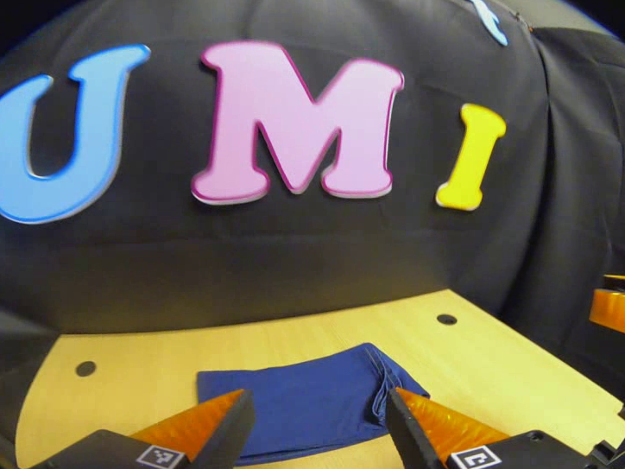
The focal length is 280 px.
1. Distance between the point at (433, 200) and the wooden table @ (531, 394) please
Measure in centimeters. If something is missing from the image, reply "N/A".
It comes to 49.9 centimetres.
2. I need the actual distance from the point at (261, 201) to the point at (374, 308), not the on-screen one. Measure in centimeters.
~40.3 centimetres
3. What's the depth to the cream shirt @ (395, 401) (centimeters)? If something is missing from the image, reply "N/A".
N/A
4. Compare the blue jeans @ (306, 402) with the point at (464, 184): which one is closer to the camera? If something is missing from the image, reply "N/A".
That's the blue jeans @ (306, 402).
